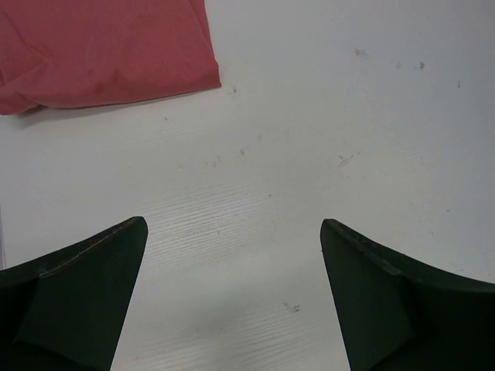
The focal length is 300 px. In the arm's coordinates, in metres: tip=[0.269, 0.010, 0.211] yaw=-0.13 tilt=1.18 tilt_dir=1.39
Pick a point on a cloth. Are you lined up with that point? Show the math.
Cloth: at (71, 53)
Spot straight below the gripper: (219, 257)
Error right in the image: about -0.181 m
Error up in the image: about 0.227 m
Image right, in the arm's axes = (cos(yaw), sin(yaw)) = (cos(-0.13), sin(-0.13)) = (0.992, -0.130)
Image up, in the arm's axes = (-sin(yaw), cos(yaw)) = (0.130, 0.992)
Move = error right * image right + error up * image up = -0.181 * (0.992, -0.130) + 0.227 * (0.130, 0.992) = (-0.150, 0.249) m
New position = tip + move = (0.269, 0.010) + (-0.150, 0.249) = (0.119, 0.259) m
Distance to move = sqrt((-0.150)^2 + 0.249^2) = 0.291 m
Lined up (within 0.02 m)? 0.291 >= 0.02, so no
